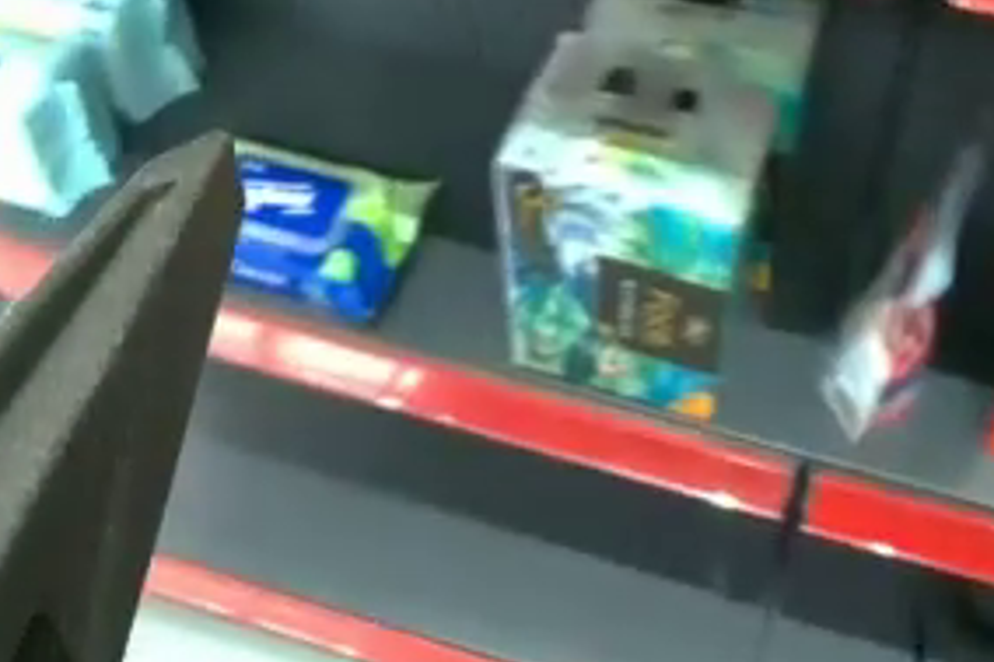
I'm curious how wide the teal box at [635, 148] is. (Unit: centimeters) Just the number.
14

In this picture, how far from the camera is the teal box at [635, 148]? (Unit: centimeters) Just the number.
61

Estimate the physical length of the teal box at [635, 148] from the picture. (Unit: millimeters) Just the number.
209

